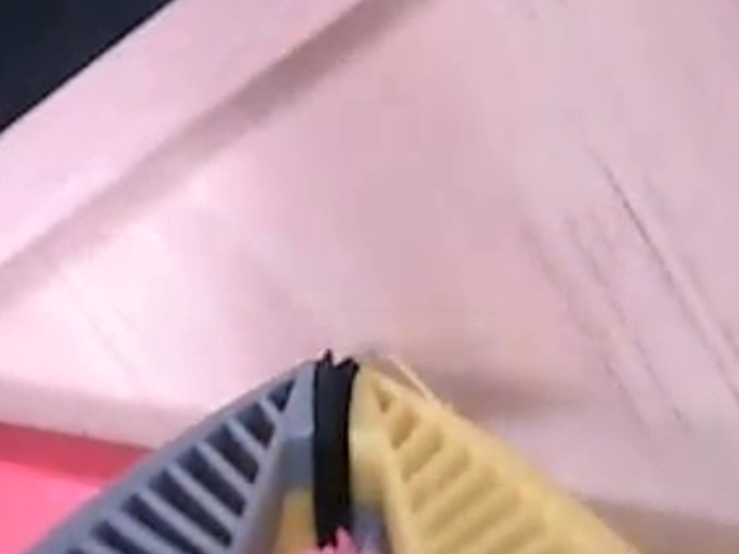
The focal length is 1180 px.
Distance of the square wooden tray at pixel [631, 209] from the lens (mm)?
123 mm

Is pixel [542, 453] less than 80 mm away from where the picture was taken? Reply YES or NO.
NO

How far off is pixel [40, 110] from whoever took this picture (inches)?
4.9 in

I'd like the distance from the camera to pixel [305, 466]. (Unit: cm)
11.6 cm

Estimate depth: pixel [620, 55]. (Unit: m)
0.118 m

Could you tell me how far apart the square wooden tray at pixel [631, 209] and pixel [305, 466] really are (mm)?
43 mm

